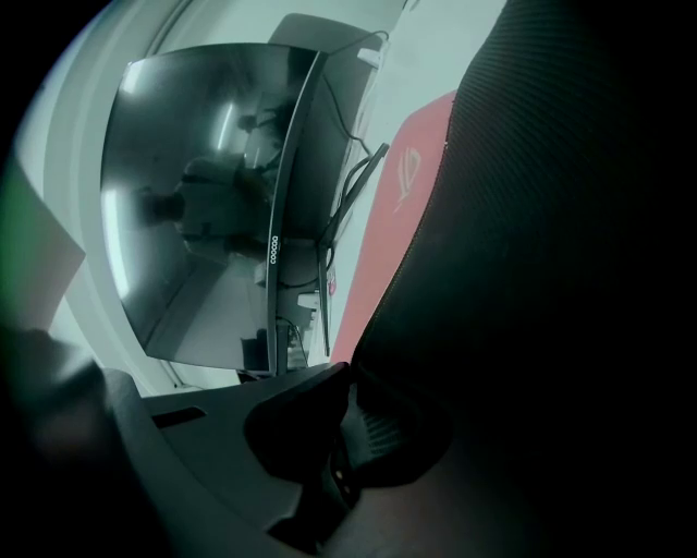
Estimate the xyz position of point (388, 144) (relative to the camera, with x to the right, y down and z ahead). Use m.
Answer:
(0.042, -0.156, 0.155)

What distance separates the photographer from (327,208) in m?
0.337

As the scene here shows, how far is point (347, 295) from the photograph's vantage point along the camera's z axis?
23.5cm

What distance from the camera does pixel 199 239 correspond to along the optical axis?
0.634 ft

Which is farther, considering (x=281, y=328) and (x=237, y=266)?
(x=281, y=328)

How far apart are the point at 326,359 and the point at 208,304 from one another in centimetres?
24.4

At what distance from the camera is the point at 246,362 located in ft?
1.071

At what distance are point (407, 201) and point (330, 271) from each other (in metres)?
0.240

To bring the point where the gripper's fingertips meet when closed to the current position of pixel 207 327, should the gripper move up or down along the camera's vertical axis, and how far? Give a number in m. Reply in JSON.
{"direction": "down", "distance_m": 0.037}

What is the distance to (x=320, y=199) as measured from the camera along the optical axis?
319 mm

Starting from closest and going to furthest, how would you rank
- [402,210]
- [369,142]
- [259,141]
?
[402,210], [259,141], [369,142]

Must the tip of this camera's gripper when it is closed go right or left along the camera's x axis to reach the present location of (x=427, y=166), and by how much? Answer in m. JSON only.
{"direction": "right", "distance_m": 0.060}

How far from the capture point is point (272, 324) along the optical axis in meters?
0.302

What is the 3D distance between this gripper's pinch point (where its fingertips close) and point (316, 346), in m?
0.363

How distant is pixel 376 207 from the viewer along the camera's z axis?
16.8 centimetres

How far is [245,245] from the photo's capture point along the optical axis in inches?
8.74

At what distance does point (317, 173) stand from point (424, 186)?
266 millimetres

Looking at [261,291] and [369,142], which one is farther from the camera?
[261,291]

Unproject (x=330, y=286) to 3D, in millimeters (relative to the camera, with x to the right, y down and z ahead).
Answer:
(-41, 9, 324)

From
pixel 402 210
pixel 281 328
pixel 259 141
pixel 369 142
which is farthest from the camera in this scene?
pixel 281 328

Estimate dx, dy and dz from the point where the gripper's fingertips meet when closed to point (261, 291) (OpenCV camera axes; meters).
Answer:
(-0.147, -0.036, 0.157)

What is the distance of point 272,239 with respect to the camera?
0.230 meters

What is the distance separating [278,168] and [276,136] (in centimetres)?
4.4

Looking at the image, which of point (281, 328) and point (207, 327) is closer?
point (207, 327)

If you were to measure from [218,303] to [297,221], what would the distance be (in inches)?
8.27

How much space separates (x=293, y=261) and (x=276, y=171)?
16.6cm

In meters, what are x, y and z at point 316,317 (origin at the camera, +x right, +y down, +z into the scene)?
(-0.101, 0.105, 0.467)
